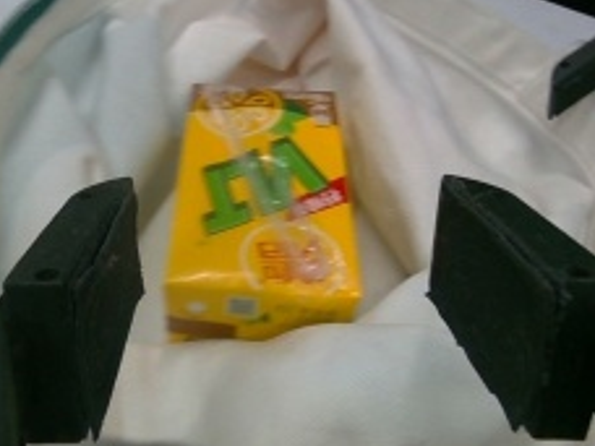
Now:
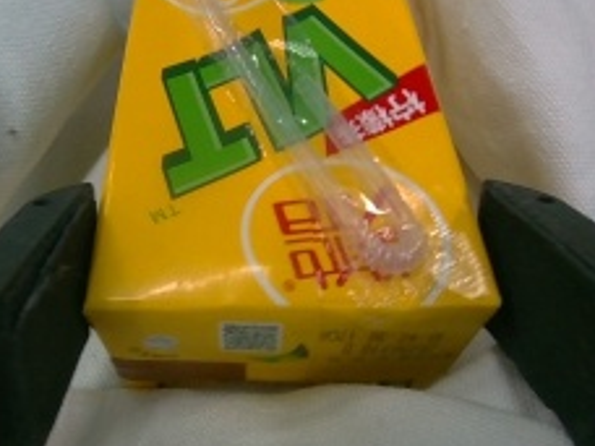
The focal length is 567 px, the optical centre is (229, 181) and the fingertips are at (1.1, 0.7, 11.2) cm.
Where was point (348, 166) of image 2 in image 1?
[297, 227]
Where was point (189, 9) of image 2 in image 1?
[217, 132]
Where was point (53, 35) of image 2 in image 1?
[141, 138]
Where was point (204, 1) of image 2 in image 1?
[226, 128]
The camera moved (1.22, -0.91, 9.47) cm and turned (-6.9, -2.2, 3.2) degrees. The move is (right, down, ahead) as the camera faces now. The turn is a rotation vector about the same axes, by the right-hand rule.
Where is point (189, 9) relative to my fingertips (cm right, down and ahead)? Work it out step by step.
In image 1: (217, 132)
Lens distortion: small
With the camera's turn undone = (217, 132) rotated by (6.9, 2.2, -3.2) degrees = (234, 62)
Shift in y = 62 − 9 = 53 px
Pixels from centre = 62 − 181 = -119 px
Depth = (focal length × move down − pixels from centre × move ahead) / shift = (567 × (-0.91) − (-119) × 9.47) / 53 = (-515.97 − (-1126.93)) / 53 = 610.96 / 53 = 11.5 cm
Right of the camera = (x − centre x) × depth / focal length = (189 − 229) × 11.5 / 567 = -0.8 cm
Down from the camera = (y − centre y) × depth / focal length = (9 − 181) × 11.5 / 567 = -3.5 cm
Offset = (right, down, depth) − fingertips = (-0.8, -3.5, 11.5) − (1.1, 0.7, 11.2) = (-1.9, -4.2, 0.3) cm
Would closing now pinch that exact spot? no
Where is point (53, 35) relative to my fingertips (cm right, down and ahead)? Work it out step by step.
In image 1: (141, 138)
Lens distortion: small
With the camera's turn undone = (141, 138) rotated by (6.9, 2.2, -3.2) degrees = (158, 73)
Shift in x = 158 − 53 = 105 px
Pixels from centre = 158 − 229 = -71 px
Depth = (focal length × move right − pixels from centre × move ahead) / shift = (567 × 1.22 − (-71) × 9.47) / 105 = (691.74 − (-672.37)) / 105 = 1364.11 / 105 = 13.0 cm
Right of the camera = (x − centre x) × depth / focal length = (53 − 229) × 13.0 / 567 = -4.0 cm
Down from the camera = (y − centre y) × depth / focal length = (35 − 181) × 13.0 / 567 = -3.3 cm
Offset = (right, down, depth) − fingertips = (-4.0, -3.3, 13.0) − (1.1, 0.7, 11.2) = (-5.1, -4.0, 1.8) cm
Would closing now pinch that exact spot? no
